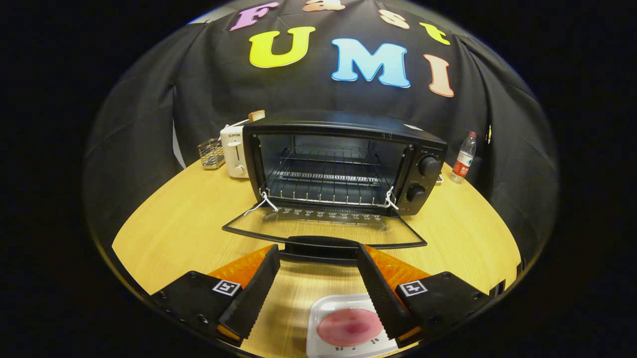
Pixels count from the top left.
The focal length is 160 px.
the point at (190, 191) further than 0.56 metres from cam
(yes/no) no
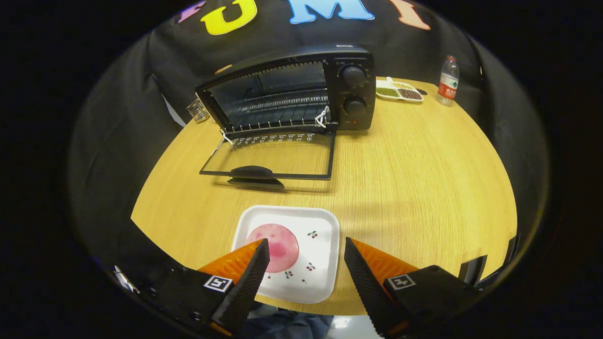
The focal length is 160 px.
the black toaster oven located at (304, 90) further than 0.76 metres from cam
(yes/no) no
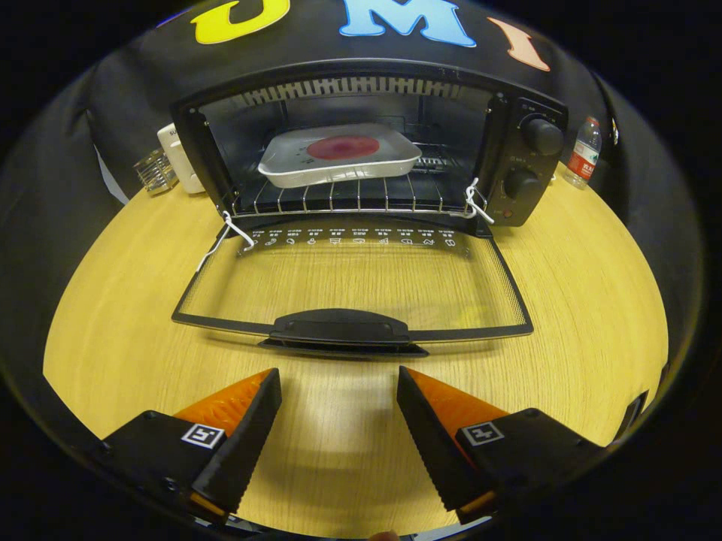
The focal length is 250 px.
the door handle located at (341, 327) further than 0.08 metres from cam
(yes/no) yes
